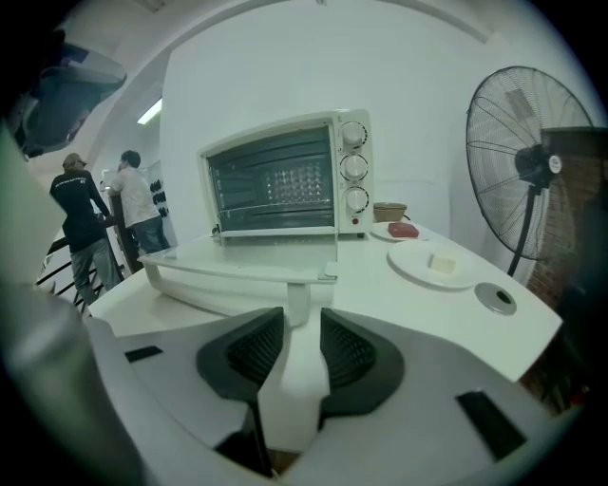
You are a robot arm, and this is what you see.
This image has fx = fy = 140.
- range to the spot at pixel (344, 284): 17.5 centimetres
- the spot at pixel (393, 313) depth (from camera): 12.0 centimetres
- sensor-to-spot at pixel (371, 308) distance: 13.2 centimetres
